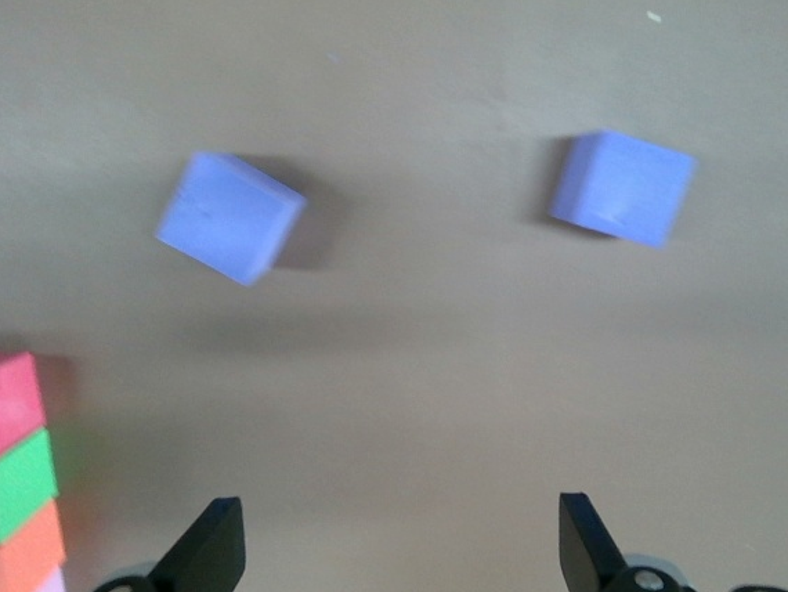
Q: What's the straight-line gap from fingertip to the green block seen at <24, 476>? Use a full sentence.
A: The green block seen at <24, 476> lies roughly 38.4 cm from the fingertips.
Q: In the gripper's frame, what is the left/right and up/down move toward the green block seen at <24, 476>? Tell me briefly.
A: Go 29.6 cm left and 9.2 cm down.
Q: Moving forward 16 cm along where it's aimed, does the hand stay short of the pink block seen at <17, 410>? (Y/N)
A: Y
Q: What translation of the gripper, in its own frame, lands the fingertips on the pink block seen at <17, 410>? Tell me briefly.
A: It's 29.3 cm left, 3.9 cm down and 22.2 cm forward.
